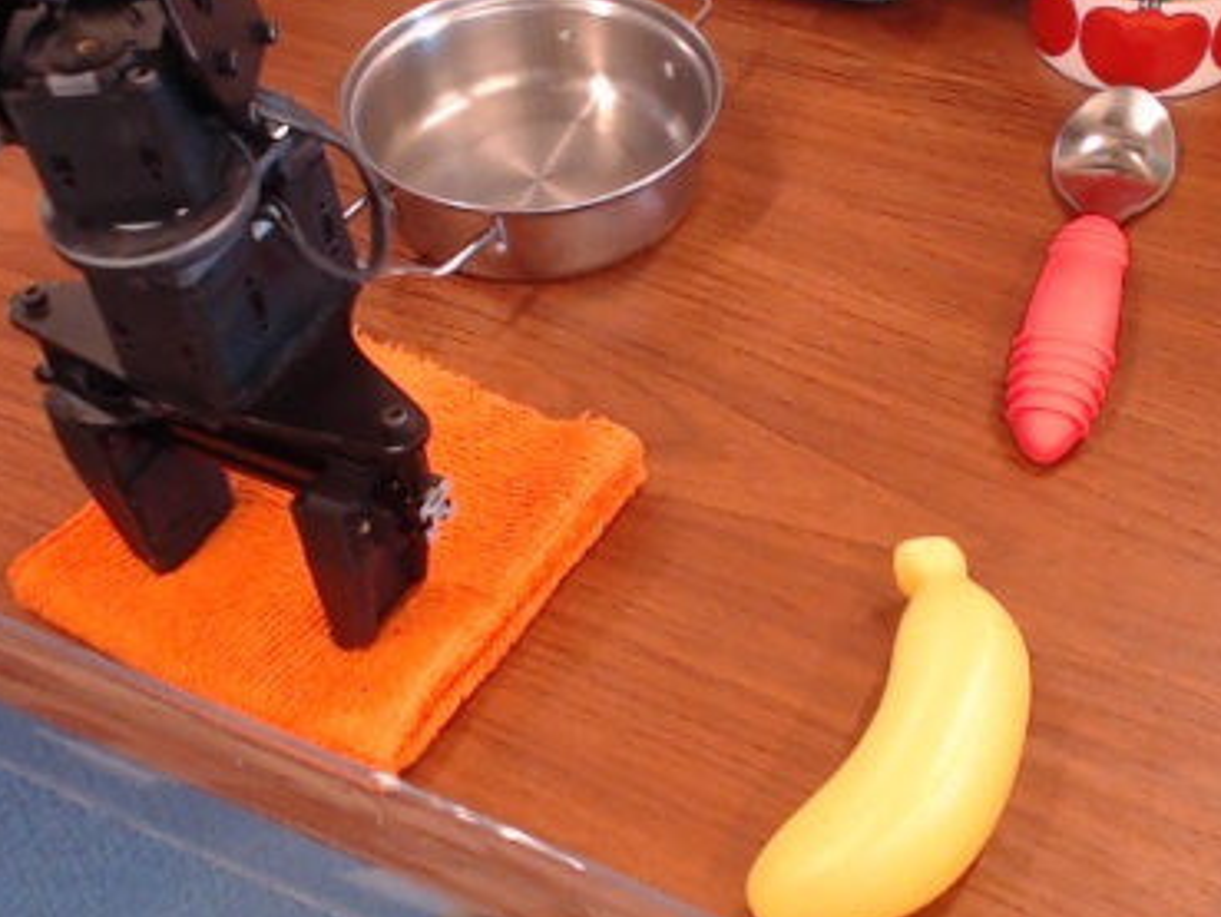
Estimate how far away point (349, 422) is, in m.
0.391
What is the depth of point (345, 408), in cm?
39.3
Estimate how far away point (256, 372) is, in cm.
39.5
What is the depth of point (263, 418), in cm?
39.3
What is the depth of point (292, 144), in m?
0.383
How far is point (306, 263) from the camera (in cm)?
39.9
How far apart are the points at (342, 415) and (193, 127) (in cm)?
6.5
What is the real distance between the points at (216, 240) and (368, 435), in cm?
4.9
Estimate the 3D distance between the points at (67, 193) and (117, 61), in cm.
2.9
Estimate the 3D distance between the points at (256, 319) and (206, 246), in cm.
3.0
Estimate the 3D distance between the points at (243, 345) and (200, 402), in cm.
1.6
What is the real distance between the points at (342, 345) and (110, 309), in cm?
4.6
